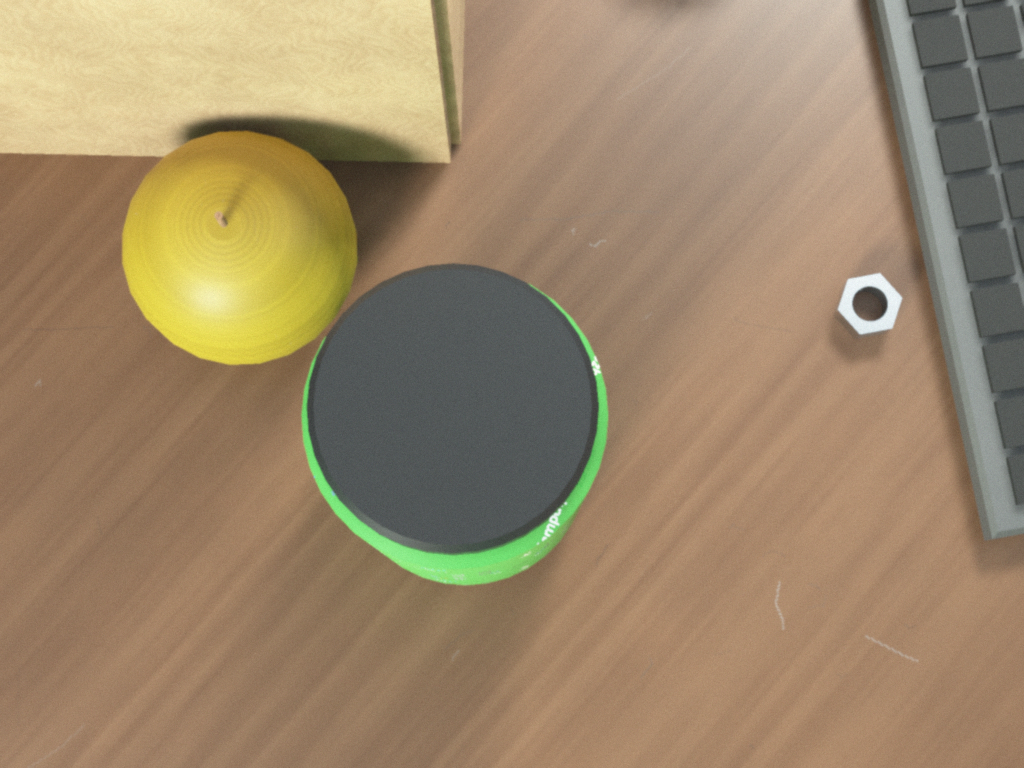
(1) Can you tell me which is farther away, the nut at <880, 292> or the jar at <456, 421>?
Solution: nut
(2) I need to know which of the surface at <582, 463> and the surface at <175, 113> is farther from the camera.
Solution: surface at <175, 113>
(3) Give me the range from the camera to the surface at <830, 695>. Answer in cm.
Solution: 60.1
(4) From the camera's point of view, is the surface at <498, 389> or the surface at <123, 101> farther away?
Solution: surface at <123, 101>
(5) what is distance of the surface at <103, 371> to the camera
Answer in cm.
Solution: 61.6
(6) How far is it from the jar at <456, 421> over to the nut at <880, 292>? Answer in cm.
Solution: 20.9
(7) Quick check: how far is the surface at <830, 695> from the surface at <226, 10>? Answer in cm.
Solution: 29.9
